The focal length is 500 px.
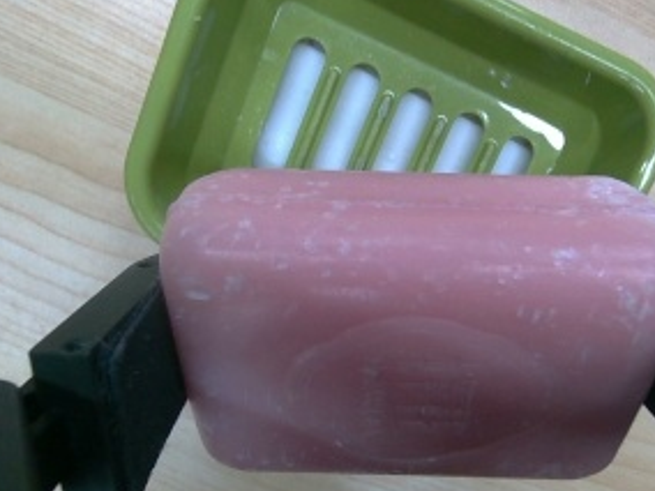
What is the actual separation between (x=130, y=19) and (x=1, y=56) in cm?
4.0

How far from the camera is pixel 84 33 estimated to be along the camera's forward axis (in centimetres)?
15.6

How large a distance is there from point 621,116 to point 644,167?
0.016 metres

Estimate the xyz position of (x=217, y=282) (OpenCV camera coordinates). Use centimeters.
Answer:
(-1.4, 0.5, 6.8)

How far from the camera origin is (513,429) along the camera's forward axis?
0.244 ft

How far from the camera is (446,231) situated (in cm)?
6.3

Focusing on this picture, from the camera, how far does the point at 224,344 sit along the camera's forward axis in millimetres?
73

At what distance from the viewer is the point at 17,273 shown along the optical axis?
0.175m

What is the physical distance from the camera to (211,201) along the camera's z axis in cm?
6.9

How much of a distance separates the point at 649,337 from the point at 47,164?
0.170 metres

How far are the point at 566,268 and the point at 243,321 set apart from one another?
0.043 m

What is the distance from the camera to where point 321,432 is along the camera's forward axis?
0.261 feet

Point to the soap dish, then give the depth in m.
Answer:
(616, 102), 0.126 m

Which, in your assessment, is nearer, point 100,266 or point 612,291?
point 612,291

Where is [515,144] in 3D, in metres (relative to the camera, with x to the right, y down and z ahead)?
(0.058, -0.031, 0.149)

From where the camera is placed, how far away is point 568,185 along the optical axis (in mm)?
72

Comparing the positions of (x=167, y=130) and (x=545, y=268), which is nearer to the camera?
(x=545, y=268)

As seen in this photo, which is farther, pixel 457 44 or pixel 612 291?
pixel 457 44
